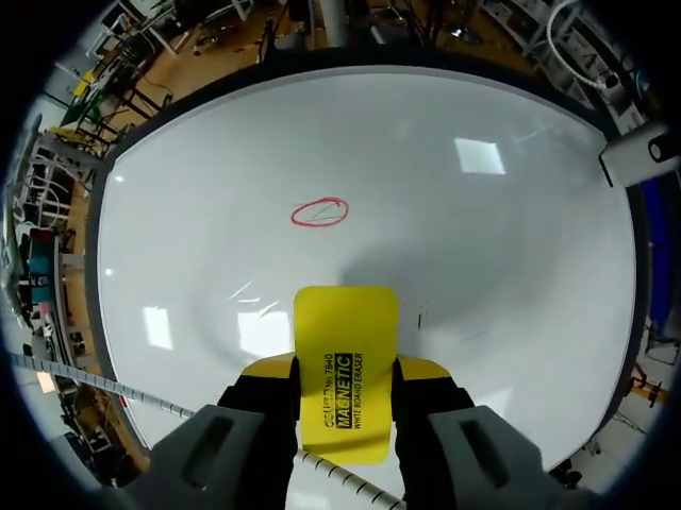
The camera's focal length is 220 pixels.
[request] How far is the eraser at x=342, y=352 from where the picture was taken? I need it in inches.
[reply] It's roughly 3.6 inches from the lens.
[request] What's the z-distance of the surface at x=436, y=342 from the camera? I need it in inches.
[reply] The camera is 5.8 inches from the surface at x=436, y=342.
[request] How far back from the lens is the surface at x=226, y=230? I need it in inches.
[reply] Around 6.5 inches.
[request] what is distance between the surface at x=383, y=343 and the eraser at x=342, y=352
I need it in inches.
[reply] The distance is about 0.7 inches.
[request] How far is the surface at x=215, y=114 from where the picture was taken? I need it in inches.
[reply] Maybe 6.9 inches.
